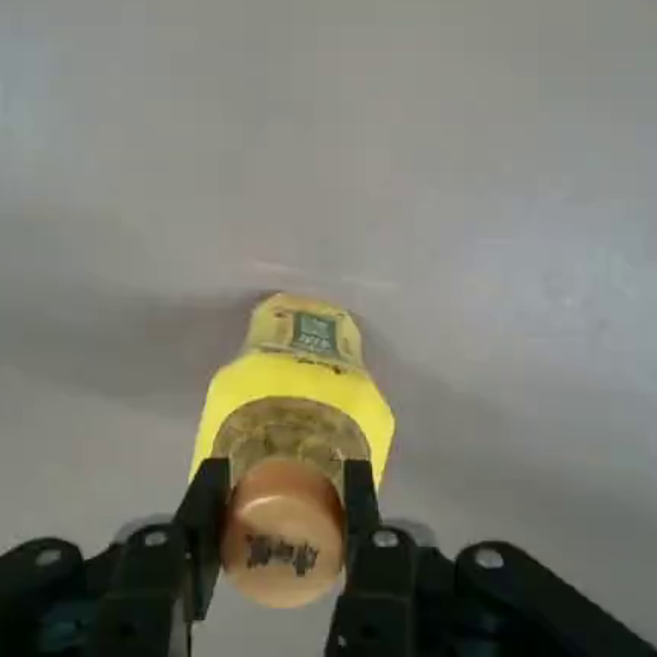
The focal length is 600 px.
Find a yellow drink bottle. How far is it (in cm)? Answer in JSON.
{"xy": [294, 408], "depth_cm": 17.3}
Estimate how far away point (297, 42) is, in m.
0.33
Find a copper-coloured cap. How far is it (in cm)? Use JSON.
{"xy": [284, 526], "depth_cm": 13.5}
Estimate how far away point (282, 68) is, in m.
0.33
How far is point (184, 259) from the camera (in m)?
0.34
